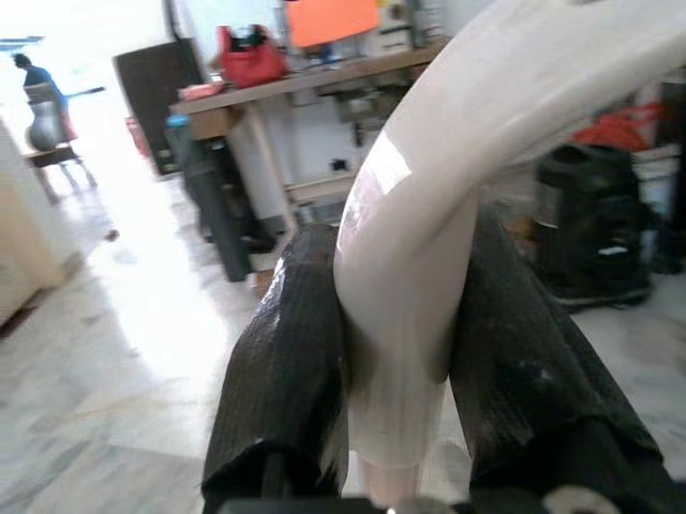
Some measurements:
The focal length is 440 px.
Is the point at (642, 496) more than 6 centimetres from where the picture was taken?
Yes.
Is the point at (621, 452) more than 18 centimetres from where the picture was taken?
No.
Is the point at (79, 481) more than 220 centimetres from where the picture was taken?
No.
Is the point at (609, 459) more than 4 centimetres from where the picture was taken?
Yes.
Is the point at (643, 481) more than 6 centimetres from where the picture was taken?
Yes.
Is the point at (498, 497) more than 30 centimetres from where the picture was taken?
No.
